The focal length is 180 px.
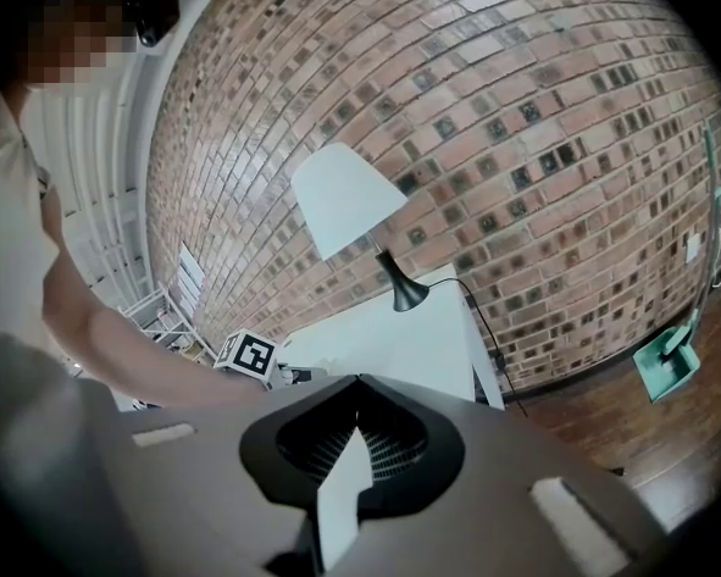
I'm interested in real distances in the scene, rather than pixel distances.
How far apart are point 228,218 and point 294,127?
0.492 m

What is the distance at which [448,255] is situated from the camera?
0.456 m

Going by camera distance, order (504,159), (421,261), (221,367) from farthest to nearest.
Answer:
(421,261)
(504,159)
(221,367)

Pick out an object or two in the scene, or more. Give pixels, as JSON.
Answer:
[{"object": "teal dustpan", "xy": [666, 364]}]

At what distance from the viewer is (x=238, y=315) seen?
106.5cm

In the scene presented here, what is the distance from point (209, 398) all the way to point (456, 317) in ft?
1.288

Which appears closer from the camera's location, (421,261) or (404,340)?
(404,340)

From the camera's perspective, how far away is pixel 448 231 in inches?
16.79

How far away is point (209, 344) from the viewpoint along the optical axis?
1.862m

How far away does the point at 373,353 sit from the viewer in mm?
352

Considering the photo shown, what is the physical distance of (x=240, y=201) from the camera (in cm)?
60.0

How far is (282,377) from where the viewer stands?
27.3cm

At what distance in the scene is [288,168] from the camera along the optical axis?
47.8 cm

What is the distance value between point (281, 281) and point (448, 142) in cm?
73.5

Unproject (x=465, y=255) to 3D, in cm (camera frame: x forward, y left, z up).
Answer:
(44.0, -27.3, 8.5)

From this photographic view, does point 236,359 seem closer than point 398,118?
Yes

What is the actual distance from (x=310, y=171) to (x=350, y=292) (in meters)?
0.416

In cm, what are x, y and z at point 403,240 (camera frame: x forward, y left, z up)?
(48.2, -11.5, 12.8)
